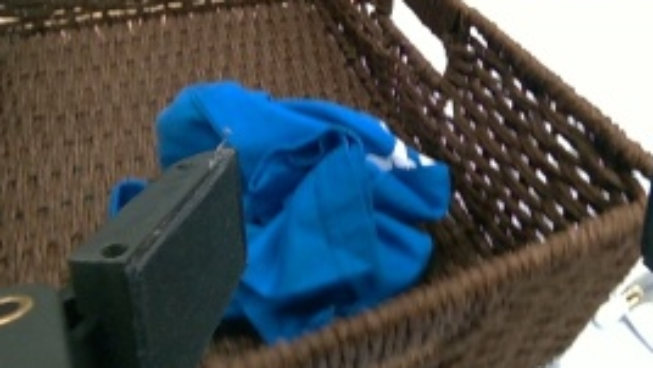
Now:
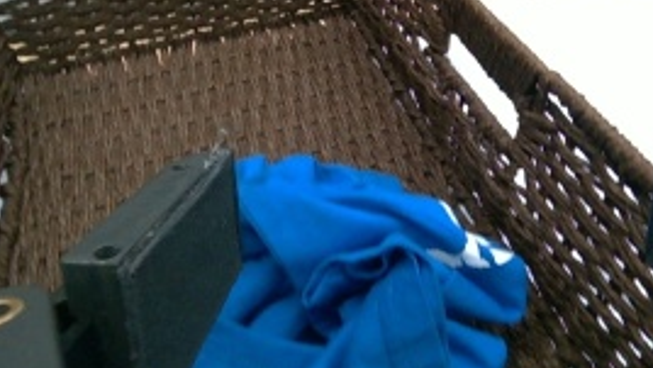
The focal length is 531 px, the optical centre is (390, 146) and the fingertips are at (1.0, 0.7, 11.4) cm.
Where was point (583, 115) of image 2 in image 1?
[494, 38]
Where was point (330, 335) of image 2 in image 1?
[274, 221]
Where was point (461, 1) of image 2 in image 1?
out of view
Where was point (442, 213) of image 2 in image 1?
[375, 123]
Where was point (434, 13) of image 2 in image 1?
out of view
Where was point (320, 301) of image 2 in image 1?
[264, 187]
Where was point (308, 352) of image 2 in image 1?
[253, 229]
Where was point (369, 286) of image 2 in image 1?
[307, 171]
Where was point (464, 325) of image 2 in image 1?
[393, 219]
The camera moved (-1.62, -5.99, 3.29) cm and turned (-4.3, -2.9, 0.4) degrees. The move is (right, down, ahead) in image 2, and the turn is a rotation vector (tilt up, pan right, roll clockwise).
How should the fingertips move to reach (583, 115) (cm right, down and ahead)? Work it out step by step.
Match in image 1: (494, 38)
Lens distortion: small
Without the rotation = (494, 38) rotated by (4.3, 2.9, -0.4) degrees = (524, -7)
Shift in y = -7 - 115 = -122 px
Pixels from centre = -7 - 146 = -153 px
Depth = (focal length * move down - pixels from centre * move ahead) / shift = (531 * (-5.99) - (-153) * 3.29) / (-122) = (-3180.69 - (-503.37)) / (-122) = -2677.32 / (-122) = 21.9 cm
Right of the camera = (x - centre x) * depth / focal length = (583 - 390) * 21.9 / 531 = 8.0 cm
Down from the camera = (y - centre y) * depth / focal length = (115 - 146) * 21.9 / 531 = -1.3 cm
From the fingertips = (right, down, depth) - fingertips = (8.0, -1.3, 21.9) - (1.0, 0.7, 11.4) = (7.0, -2.0, 10.5) cm
Between the fingers? no
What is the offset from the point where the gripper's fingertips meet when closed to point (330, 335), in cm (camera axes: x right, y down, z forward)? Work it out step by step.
Match in image 1: (274, 221)
Lens distortion: small
Without the rotation = (274, 221) rotated by (4.3, 2.9, -0.4) degrees = (303, 181)
Shift in y = 181 - 335 = -154 px
Pixels from centre = 181 - 146 = 35 px
Depth = (focal length * move down - pixels from centre * move ahead) / shift = (531 * (-5.99) - 35 * 3.29) / (-154) = (-3180.69 - 115.15) / (-154) = -3295.84 / (-154) = 21.4 cm
Right of the camera = (x - centre x) * depth / focal length = (330 - 390) * 21.4 / 531 = -2.4 cm
Down from the camera = (y - centre y) * depth / focal length = (335 - 146) * 21.4 / 531 = 7.6 cm
From the fingertips = (right, down, depth) - fingertips = (-2.4, 7.6, 21.4) - (1.0, 0.7, 11.4) = (-3.4, 6.9, 10.0) cm
Between the fingers? no
